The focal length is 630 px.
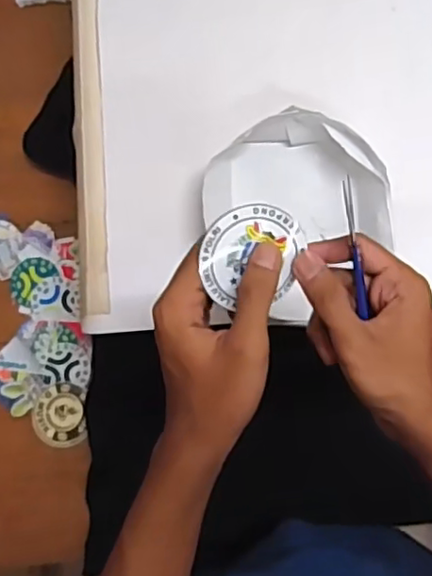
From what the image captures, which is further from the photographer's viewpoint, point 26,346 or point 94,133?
point 26,346

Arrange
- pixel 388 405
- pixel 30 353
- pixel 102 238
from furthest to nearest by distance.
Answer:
pixel 30 353 → pixel 102 238 → pixel 388 405

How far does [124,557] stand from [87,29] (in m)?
0.48

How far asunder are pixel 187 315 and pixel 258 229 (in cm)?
6.6

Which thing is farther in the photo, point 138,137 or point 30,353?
point 30,353

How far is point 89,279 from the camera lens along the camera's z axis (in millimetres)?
600

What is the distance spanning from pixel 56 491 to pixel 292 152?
44.8cm

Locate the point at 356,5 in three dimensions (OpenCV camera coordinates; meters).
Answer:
(0.143, -0.290, 0.614)

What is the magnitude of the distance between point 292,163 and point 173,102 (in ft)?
0.45

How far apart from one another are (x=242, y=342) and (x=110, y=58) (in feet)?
1.24

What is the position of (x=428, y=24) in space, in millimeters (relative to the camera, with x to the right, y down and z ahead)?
(214, -266, 601)

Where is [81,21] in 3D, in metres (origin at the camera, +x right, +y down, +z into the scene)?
(-0.133, -0.267, 0.625)

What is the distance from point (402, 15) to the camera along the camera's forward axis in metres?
0.60

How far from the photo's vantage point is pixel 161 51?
2.033 ft

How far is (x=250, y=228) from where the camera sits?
37.1 centimetres

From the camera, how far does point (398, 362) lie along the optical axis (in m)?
0.37

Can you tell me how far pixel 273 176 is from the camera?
1.942 ft

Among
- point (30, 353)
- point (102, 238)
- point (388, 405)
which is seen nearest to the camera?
point (388, 405)

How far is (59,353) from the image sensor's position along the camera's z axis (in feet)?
2.46

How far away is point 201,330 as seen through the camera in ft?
1.24

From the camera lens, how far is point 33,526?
0.71 meters

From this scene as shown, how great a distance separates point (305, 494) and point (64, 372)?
309 millimetres

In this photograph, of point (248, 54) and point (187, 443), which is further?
point (248, 54)
